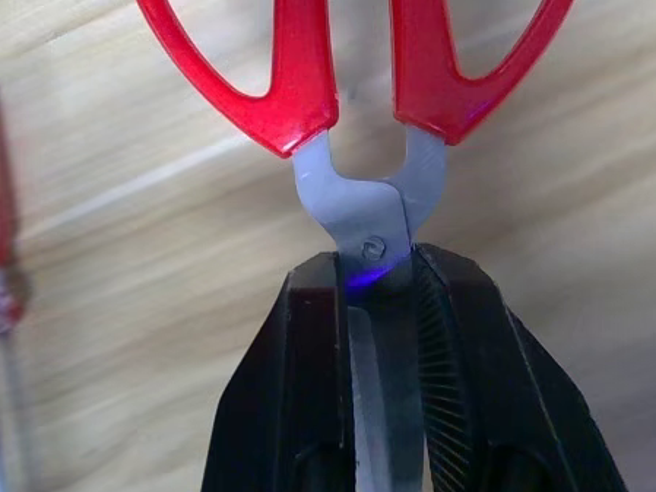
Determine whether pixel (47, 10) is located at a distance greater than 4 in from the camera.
yes
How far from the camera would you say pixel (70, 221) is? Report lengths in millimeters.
Roughly 189 mm from the viewpoint.
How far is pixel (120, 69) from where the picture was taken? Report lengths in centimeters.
It's 20.0 cm away.
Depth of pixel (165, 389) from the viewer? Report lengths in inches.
The camera is 6.7 in from pixel (165, 389).
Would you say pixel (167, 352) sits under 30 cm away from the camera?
yes
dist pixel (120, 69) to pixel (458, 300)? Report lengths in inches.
6.6 in
